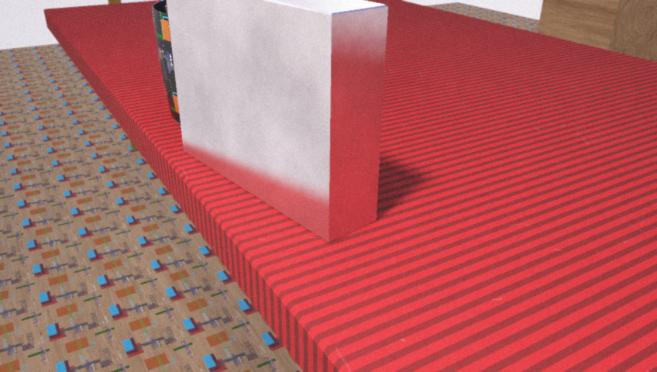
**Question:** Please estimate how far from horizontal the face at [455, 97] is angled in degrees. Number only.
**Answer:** 0

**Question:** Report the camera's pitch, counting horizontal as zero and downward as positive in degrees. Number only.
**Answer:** 27

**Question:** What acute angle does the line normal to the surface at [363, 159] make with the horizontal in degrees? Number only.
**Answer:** 0

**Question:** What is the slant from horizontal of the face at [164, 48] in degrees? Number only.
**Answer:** 88

